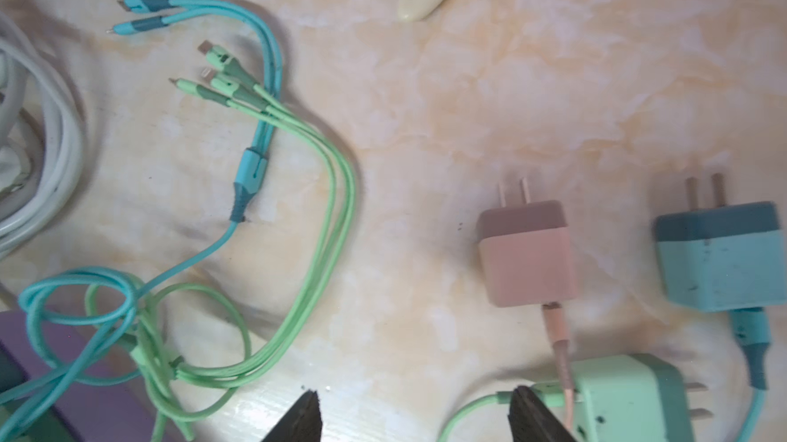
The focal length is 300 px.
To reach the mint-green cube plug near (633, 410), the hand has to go right.
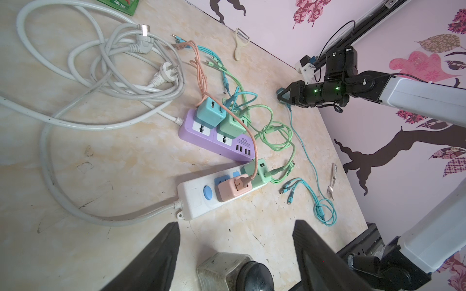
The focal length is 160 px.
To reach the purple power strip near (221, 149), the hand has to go left.
